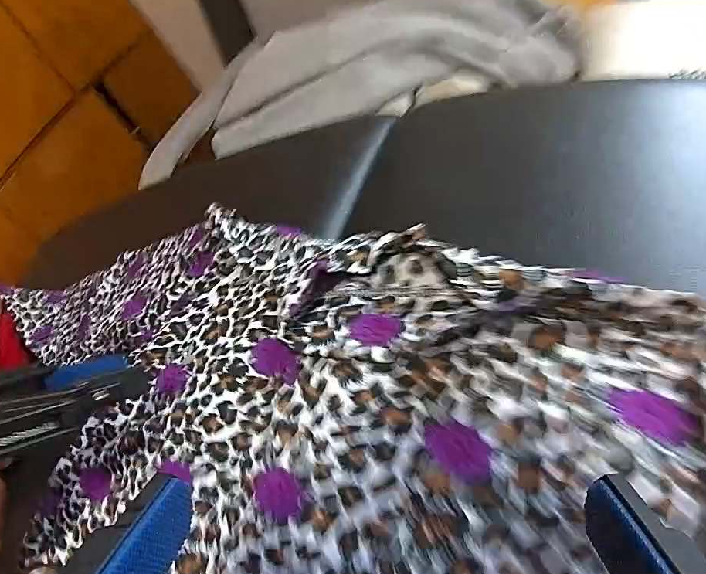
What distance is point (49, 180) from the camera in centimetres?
110.2

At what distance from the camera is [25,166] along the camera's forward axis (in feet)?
3.413

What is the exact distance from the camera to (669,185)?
0.849 feet

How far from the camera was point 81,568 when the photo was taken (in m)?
0.069

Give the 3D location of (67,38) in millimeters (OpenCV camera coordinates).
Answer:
(-861, -758, 1101)

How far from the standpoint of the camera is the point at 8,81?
967mm

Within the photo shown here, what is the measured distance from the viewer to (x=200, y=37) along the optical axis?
1372 mm

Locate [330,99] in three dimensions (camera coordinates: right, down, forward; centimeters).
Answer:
(-3.0, -23.8, 57.3)

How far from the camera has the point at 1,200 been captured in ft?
3.244

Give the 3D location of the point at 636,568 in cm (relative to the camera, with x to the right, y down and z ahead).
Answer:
(5.9, 5.9, 7.5)

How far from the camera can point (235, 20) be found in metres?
1.130

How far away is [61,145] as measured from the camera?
112.5cm
